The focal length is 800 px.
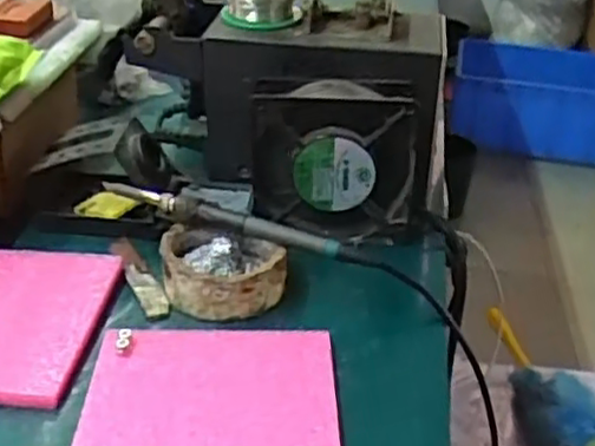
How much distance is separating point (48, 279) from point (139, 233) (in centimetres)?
9.2

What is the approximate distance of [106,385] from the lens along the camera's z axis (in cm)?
45.8

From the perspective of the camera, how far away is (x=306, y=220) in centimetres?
61.1

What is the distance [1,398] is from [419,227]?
33.3 centimetres

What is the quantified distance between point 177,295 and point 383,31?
0.860ft

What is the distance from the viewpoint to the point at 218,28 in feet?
2.04

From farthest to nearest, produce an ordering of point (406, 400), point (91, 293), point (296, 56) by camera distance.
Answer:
point (296, 56), point (91, 293), point (406, 400)

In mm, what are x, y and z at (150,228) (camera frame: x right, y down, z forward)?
(-115, 4, 625)

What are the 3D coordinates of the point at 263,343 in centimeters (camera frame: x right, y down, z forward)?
(-2.1, 7.5, 49.4)

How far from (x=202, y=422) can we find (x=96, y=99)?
50.0 centimetres

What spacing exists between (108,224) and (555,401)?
595mm

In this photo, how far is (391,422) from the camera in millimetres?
453

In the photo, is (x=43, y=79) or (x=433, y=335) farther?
(x=43, y=79)

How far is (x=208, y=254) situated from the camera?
556 mm

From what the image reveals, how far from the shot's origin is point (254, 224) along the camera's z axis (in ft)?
1.80

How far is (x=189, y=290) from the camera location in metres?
0.53

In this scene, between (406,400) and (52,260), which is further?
(52,260)

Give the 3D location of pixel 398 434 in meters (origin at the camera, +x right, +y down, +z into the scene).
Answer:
(0.057, 0.119, 0.444)

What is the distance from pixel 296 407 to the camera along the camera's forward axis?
445mm

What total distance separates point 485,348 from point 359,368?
69.6 centimetres

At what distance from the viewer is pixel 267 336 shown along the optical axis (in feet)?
1.64

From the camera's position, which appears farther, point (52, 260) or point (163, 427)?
point (52, 260)

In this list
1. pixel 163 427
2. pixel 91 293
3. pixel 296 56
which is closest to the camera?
pixel 163 427
